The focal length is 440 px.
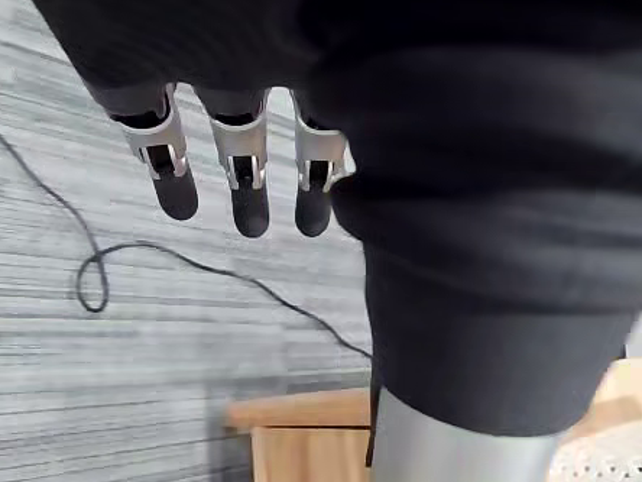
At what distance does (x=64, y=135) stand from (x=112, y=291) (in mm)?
227

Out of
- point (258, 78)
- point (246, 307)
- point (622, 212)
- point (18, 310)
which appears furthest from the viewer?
point (246, 307)

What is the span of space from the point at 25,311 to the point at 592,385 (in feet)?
2.062

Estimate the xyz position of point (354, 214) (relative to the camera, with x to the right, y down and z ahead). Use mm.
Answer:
(5, -3, 62)

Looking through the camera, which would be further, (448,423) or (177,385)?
(177,385)

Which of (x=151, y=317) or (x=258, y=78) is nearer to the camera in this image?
(x=258, y=78)

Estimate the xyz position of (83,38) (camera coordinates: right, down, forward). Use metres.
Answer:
(-0.038, -0.032, 0.074)

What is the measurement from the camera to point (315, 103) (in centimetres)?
7.0

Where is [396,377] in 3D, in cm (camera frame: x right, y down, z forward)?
(1.1, 2.1, 6.4)

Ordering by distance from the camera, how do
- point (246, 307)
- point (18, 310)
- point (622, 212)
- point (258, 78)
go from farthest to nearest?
point (246, 307) → point (18, 310) → point (258, 78) → point (622, 212)

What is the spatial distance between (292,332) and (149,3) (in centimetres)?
68.0

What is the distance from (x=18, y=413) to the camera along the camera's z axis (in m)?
0.499

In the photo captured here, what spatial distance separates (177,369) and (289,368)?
18.0 cm

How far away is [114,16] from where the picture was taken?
68 millimetres

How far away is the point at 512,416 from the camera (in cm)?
5.7

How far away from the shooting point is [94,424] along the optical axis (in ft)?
1.745

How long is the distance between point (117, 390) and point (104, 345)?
61 mm

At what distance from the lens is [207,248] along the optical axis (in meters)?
0.687

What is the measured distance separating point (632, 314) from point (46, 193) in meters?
0.676

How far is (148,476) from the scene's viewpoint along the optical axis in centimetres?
53.9

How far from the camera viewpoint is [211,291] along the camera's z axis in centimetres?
66.8

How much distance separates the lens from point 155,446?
1.819ft

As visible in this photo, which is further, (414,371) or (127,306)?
(127,306)
